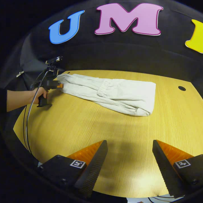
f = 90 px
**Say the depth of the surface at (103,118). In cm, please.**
approx. 35.1 centimeters

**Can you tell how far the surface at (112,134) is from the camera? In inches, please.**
approx. 11.5 inches

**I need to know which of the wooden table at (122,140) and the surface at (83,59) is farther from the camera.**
the surface at (83,59)

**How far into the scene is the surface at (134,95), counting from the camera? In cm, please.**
approx. 37.5 centimeters

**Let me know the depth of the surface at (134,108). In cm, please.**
approx. 34.8 centimeters

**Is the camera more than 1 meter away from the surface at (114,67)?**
no

